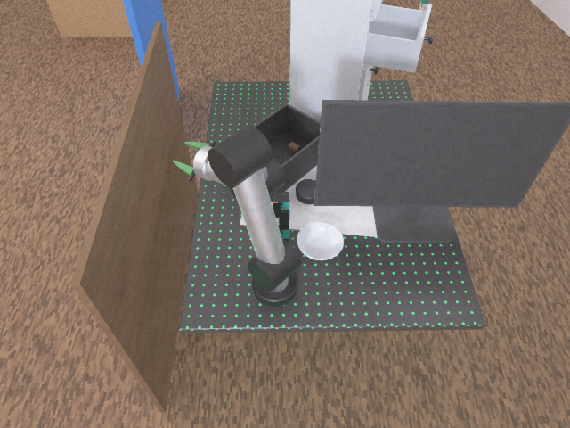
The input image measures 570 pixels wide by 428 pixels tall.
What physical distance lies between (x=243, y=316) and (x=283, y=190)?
1.475ft

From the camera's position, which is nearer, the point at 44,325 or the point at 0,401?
the point at 0,401

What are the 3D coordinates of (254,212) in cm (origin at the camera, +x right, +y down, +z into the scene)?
(-6.9, -0.3, 101.2)

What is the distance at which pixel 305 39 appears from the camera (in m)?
1.40

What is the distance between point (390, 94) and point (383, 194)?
2.227 feet

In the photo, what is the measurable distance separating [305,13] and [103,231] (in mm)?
837

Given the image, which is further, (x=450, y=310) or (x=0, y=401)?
(x=0, y=401)

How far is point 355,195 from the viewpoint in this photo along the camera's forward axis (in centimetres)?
130.3

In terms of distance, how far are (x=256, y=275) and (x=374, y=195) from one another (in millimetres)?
418

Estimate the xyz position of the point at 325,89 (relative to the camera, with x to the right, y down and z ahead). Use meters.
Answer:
(0.135, -0.413, 1.509)

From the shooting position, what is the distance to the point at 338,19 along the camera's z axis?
1315mm

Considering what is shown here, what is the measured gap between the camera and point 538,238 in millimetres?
2191

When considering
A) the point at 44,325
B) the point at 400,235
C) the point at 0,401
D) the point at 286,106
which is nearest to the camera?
the point at 400,235

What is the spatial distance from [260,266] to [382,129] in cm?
44.8

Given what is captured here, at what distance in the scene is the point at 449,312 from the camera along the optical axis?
47.36 inches

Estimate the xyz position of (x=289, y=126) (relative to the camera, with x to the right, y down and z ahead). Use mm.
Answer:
(18, -314, 1625)

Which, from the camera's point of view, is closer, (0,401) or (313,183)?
(313,183)

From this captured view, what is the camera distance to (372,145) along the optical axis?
115.6 centimetres

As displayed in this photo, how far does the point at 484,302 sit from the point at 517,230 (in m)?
0.48

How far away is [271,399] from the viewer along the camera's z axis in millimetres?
1710

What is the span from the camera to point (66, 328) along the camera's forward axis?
188.8 centimetres

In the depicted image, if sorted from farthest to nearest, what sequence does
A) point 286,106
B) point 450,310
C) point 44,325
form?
point 44,325 > point 286,106 > point 450,310

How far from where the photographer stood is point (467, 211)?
2.30 metres
